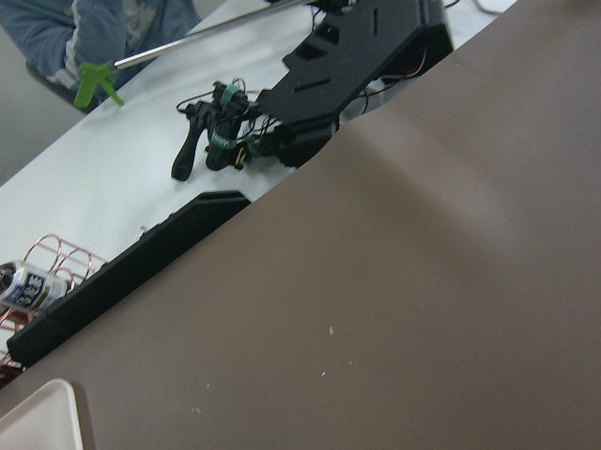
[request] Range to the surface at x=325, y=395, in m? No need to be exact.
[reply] It's 0.39 m away.
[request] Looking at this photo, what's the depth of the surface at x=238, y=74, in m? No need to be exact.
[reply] The surface at x=238, y=74 sits about 0.87 m away.
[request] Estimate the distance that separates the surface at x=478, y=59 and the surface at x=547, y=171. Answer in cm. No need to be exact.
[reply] My estimate is 17 cm.
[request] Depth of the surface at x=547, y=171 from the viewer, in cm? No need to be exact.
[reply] That's 40 cm.
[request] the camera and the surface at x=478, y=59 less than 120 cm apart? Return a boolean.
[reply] true
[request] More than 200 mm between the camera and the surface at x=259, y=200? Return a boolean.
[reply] true
